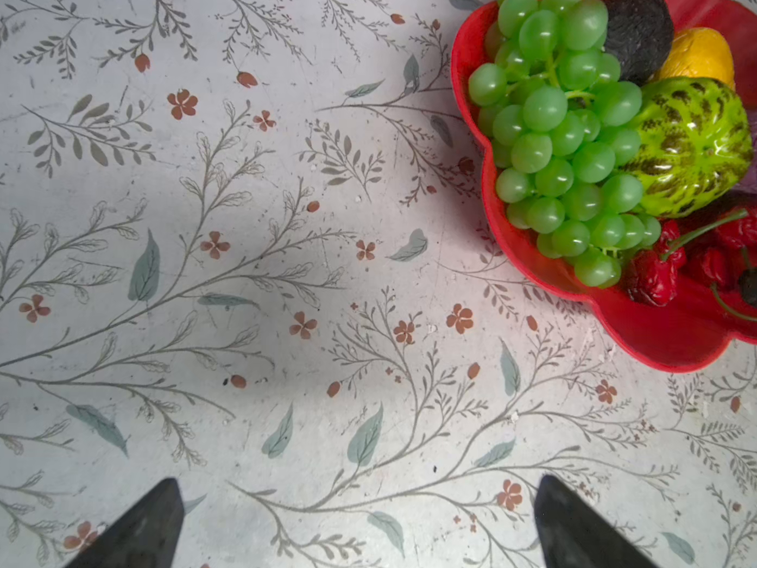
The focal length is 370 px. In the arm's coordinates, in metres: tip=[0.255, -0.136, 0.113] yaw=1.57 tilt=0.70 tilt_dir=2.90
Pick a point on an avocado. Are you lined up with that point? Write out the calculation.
Avocado: pixel (640, 33)
Going straight down, the gripper lands at: (314, 436)
Gap right in the picture ≈ 0.175 m
Gap up in the picture ≈ 0.206 m
Picture right, in the arm's axes = (cos(yaw), sin(yaw)) = (cos(1.57), sin(1.57)) = (0.001, 1.000)
Picture up, in the arm's axes = (-sin(yaw), cos(yaw)) = (-1.000, 0.001)
Move = gap right × picture right + gap up × picture up = 0.175 × (0.001, 1.000) + 0.206 × (-1.000, 0.001) = (-0.206, 0.175) m
New position = tip + move = (0.255, -0.136) + (-0.206, 0.175) = (0.049, 0.039) m
Length of the move = √((-0.206)² + 0.175²) = 0.270 m
Lined up (within 0.02 m)? 0.270 ≥ 0.02, so no
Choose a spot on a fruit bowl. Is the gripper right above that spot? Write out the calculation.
Fruit bowl: pixel (676, 337)
Going straight down, the gripper lands at: (314, 436)
Gap right in the picture ≈ 0.191 m
Gap up in the picture ≈ 0.047 m
Picture right, in the arm's axes = (cos(yaw), sin(yaw)) = (cos(1.57), sin(1.57)) = (0.001, 1.000)
Picture up, in the arm's axes = (-sin(yaw), cos(yaw)) = (-1.000, 0.001)
Move = gap right × picture right + gap up × picture up = 0.191 × (0.001, 1.000) + 0.047 × (-1.000, 0.001) = (-0.047, 0.191) m
New position = tip + move = (0.255, -0.136) + (-0.047, 0.191) = (0.208, 0.055) m
Length of the move = √((-0.047)² + 0.191²) = 0.197 m
Lined up (within 0.02 m)? 0.197 ≥ 0.02, so no
